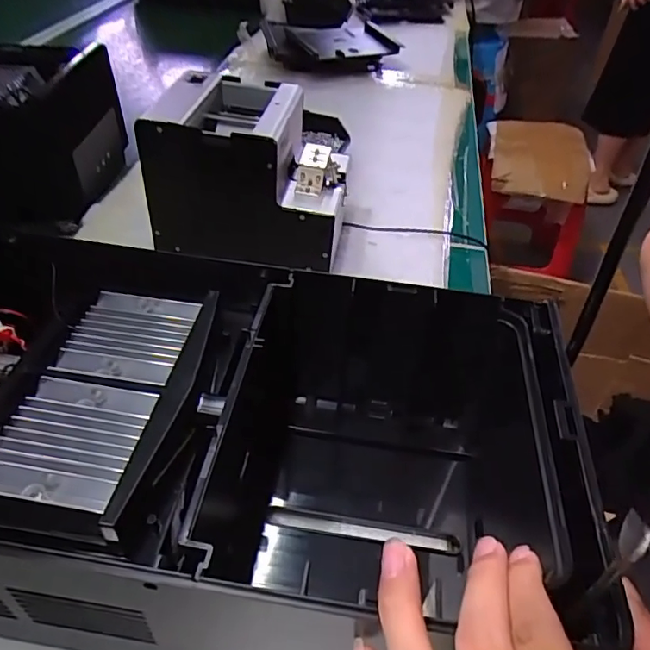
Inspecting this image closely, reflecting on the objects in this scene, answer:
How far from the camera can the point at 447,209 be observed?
686 millimetres

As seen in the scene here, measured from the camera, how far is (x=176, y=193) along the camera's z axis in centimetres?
50.2

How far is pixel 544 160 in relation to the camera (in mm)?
1462

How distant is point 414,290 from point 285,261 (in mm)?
235

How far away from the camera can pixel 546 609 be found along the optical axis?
0.184 metres

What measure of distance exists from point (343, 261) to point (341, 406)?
0.223 meters

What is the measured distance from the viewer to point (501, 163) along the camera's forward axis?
1.480 m

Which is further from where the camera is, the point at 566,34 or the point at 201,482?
the point at 566,34

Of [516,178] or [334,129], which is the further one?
[516,178]

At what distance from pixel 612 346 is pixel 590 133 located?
128.1 cm

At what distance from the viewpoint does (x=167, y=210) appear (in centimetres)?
51.8

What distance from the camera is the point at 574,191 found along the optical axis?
1.436 meters

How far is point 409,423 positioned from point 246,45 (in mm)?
878

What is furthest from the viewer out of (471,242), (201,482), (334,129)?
(334,129)

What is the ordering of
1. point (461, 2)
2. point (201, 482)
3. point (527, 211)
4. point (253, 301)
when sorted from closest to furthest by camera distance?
point (201, 482)
point (253, 301)
point (461, 2)
point (527, 211)

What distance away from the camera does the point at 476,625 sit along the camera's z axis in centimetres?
17.8

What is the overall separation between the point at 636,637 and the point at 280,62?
0.993 m

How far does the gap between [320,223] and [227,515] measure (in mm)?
269

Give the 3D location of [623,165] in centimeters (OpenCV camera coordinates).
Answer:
(114.7, -61.4, 209.0)

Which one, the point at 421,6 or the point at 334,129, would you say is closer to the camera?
the point at 334,129

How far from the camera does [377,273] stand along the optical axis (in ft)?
1.948

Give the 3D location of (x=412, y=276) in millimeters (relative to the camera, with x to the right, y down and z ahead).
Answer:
(96, -53, 596)

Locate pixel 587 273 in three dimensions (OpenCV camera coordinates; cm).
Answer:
(86.0, -16.8, 178.2)
